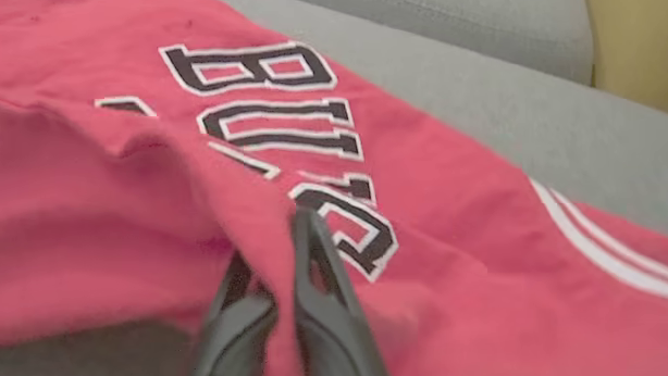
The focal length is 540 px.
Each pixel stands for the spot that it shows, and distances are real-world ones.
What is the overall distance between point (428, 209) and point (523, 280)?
0.126ft

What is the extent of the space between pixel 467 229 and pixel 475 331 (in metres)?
0.047

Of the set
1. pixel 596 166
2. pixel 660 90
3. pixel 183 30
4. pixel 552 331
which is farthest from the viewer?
pixel 660 90

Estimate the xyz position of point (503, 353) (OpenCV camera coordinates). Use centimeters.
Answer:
(4.3, 4.3, 14.3)

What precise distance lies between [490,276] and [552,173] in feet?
0.364

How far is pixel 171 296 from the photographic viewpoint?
0.126 metres

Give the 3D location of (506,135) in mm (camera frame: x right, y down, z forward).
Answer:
(86, -27, 280)

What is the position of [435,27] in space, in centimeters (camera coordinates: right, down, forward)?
(9.8, -15.7, 53.5)

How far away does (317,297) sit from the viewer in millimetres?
82

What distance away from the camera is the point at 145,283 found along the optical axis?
0.127 m

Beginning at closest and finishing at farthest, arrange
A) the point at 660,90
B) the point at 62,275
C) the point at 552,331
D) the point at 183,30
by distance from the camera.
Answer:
1. the point at 62,275
2. the point at 552,331
3. the point at 183,30
4. the point at 660,90

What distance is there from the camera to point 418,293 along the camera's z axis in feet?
0.494

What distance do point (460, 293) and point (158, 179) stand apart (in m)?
0.092

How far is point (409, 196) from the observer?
0.195 metres

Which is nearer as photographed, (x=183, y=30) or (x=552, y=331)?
(x=552, y=331)

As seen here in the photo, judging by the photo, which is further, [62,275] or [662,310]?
[662,310]

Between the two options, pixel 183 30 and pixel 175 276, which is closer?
pixel 175 276

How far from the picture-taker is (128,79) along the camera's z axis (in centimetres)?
20.2

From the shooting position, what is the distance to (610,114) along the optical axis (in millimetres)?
336

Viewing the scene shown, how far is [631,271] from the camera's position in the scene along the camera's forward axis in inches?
6.98

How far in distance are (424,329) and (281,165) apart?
0.242 ft

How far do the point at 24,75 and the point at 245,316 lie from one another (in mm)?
175

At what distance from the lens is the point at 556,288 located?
0.570 ft
